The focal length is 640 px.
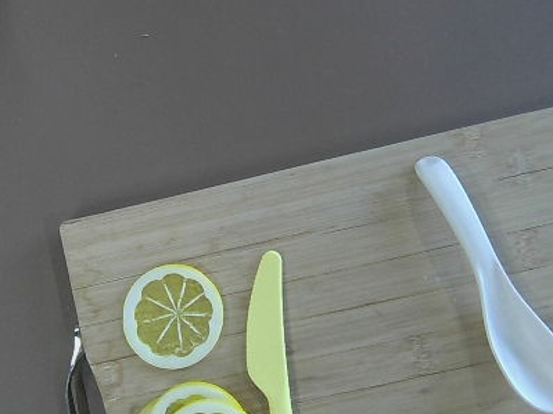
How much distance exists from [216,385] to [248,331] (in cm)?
3.5

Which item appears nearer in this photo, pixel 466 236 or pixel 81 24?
pixel 466 236

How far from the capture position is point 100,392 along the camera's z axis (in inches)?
14.51

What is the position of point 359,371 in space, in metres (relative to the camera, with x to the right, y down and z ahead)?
(0.046, 0.092, 0.373)

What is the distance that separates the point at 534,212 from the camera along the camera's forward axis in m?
0.38

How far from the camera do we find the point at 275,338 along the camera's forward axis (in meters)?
0.37

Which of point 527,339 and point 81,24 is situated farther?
point 81,24

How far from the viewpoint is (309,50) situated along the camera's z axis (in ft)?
1.30

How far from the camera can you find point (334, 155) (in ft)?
1.29

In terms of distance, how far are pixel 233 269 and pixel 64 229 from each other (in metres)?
0.10

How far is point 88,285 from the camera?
37.0 centimetres

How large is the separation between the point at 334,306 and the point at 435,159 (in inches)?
3.97

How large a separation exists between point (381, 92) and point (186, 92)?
11.9cm

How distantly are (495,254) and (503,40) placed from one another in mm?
130

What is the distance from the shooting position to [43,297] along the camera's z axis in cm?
38.2

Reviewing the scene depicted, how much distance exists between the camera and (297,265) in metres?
0.37

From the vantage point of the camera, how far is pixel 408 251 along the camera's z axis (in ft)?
1.23

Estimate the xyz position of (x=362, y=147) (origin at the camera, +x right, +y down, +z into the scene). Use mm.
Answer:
(51, -36, 393)

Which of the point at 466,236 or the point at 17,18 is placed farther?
the point at 17,18

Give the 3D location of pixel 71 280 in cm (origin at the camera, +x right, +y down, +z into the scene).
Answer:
(-12.0, 4.3, 37.0)

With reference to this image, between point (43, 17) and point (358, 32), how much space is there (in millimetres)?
197
